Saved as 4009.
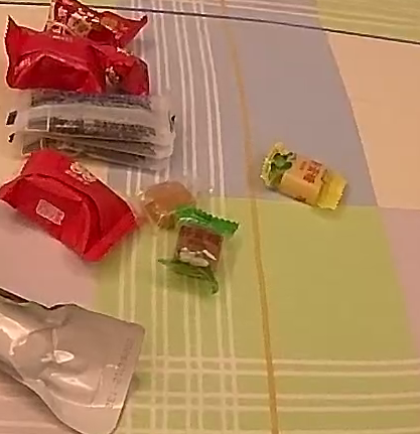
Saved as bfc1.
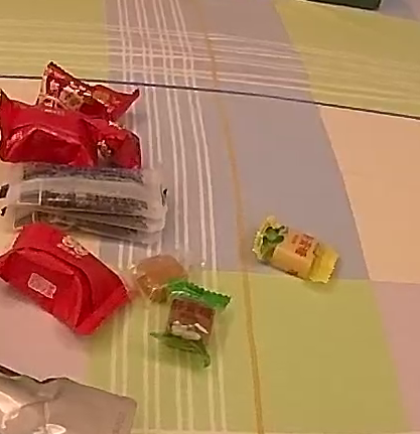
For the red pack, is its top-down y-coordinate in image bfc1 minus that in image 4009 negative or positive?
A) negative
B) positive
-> B
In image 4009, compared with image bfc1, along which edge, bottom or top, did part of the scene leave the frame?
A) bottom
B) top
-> B
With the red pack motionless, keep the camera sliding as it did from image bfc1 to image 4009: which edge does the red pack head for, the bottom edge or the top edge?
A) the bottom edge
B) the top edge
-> B
